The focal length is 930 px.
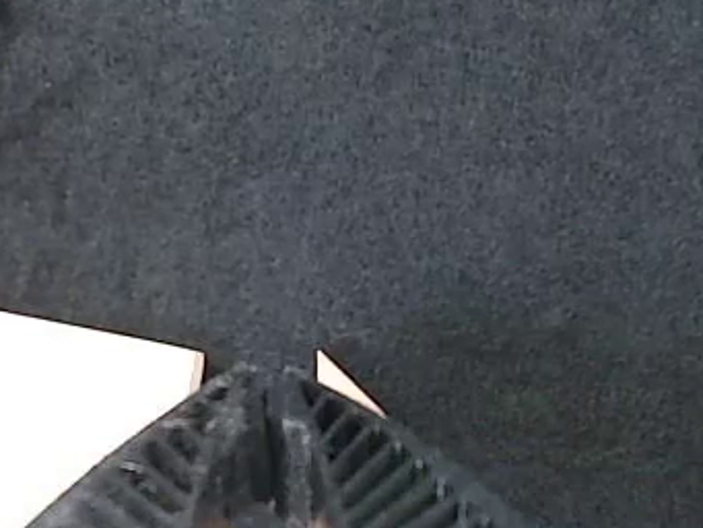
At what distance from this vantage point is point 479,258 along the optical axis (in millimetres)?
156

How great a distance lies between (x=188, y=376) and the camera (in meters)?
0.151

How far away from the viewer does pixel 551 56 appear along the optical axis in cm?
16.1

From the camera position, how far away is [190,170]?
0.523ft

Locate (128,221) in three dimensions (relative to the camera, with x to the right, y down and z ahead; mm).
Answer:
(-38, -7, 158)

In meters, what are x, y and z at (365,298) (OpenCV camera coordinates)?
(0.002, 0.006, 0.156)

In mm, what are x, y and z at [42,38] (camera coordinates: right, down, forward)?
(-54, -39, 163)

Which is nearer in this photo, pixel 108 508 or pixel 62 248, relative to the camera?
pixel 108 508

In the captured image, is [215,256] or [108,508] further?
[215,256]

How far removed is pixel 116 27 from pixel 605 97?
0.085m

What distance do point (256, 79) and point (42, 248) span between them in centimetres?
4.6

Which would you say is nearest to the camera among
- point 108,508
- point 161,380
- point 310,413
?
point 108,508

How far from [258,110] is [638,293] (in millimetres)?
71

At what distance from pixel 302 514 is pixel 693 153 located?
0.090 m

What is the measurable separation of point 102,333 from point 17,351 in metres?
0.014

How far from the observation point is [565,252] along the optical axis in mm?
156

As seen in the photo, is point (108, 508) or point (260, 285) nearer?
point (108, 508)

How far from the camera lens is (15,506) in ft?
0.497

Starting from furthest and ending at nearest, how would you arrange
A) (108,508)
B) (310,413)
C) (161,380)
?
(161,380)
(310,413)
(108,508)

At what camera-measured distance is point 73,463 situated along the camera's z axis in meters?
0.152

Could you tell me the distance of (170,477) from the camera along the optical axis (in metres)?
0.107

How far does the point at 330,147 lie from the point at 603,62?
0.048 m

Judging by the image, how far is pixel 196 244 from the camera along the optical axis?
158mm
